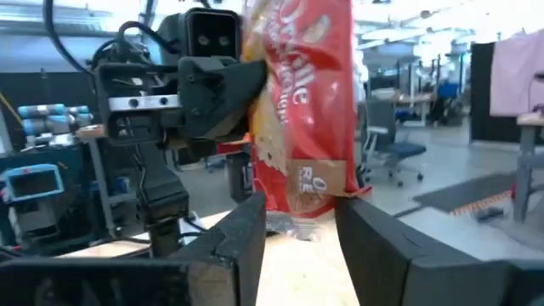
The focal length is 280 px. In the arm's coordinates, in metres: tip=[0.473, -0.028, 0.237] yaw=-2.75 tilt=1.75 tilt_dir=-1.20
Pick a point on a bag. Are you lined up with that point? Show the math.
Bag: at (303, 110)
Where the gripper would land if it went straight down: (300, 200)
Gap right in the image ≈ 0.005 m
Gap up in the image ≈ 0.003 m
Image right, in the arm's axes = (cos(yaw), sin(yaw)) = (cos(-2.75), sin(-2.75)) = (-0.924, -0.382)
Image up, in the arm's axes = (-sin(yaw), cos(yaw)) = (0.382, -0.924)
Move = gap right · image right + gap up · image up = 0.005 · (-0.924, -0.382) + 0.003 · (0.382, -0.924) = (-0.003, -0.005) m
Target = tip + move = (0.473, -0.028) + (-0.003, -0.005) = (0.470, -0.033) m
Length of the move = √((-0.003)² + (-0.005)²) = 0.006 m
Lined up (within 0.02 m)? 0.006 < 0.02, so yes
